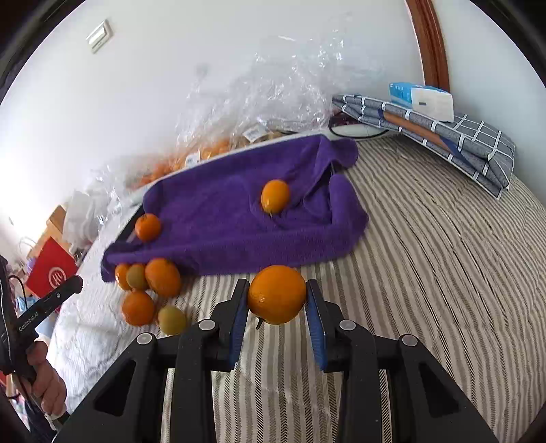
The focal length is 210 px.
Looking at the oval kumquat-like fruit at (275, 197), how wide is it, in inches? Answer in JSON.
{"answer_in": 1.2}

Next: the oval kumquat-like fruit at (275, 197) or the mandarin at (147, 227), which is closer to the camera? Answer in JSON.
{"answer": "oval kumquat-like fruit"}

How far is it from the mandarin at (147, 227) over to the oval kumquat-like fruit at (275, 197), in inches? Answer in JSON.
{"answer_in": 7.6}

